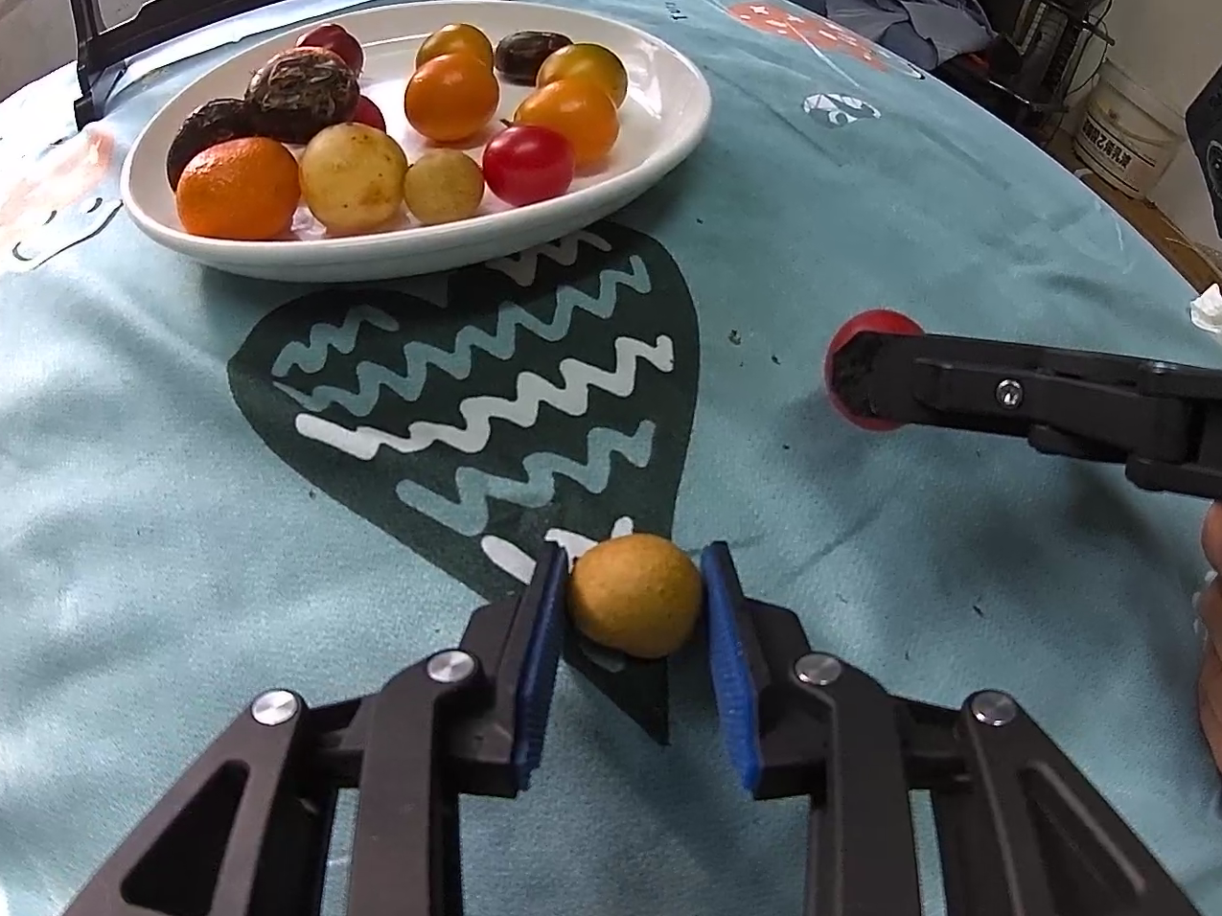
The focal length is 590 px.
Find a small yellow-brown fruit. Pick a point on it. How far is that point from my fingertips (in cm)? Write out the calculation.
Where the fingertips would meet: pixel (630, 560), depth ~ 13.1 cm
Small yellow-brown fruit: pixel (635, 593), depth ~ 10.8 cm
Ahead = object depth - fingertip depth = 10.8 - 13.1 = -2.3 cm
Right of the fingertips ~ 0.1 cm
Down from the fingertips ~ 0.1 cm
Straight-line distance = sqrt(ahead**2 + right**2 + down**2) = sqrt((-2.3)**2 + 0.1**2 + 0.1**2) = 2.3 cm
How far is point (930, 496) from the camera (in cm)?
15.5
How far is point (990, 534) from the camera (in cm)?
14.9
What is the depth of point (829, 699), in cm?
7.1
